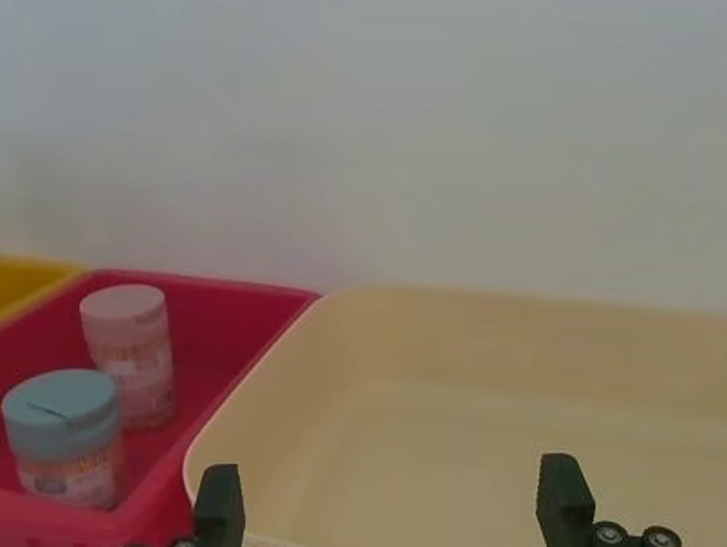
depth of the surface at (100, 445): 313mm
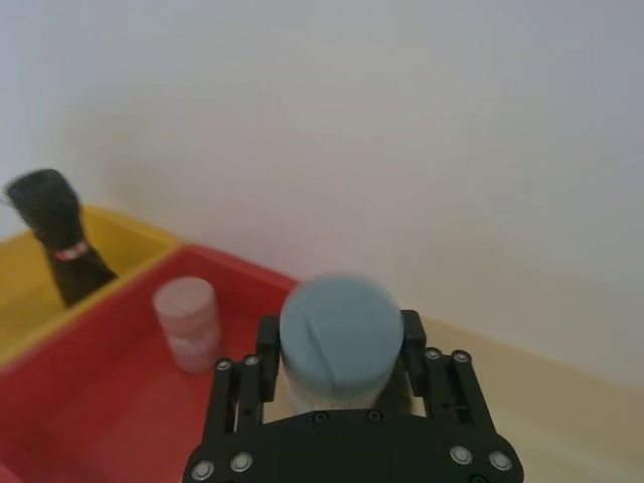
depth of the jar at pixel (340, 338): 159mm
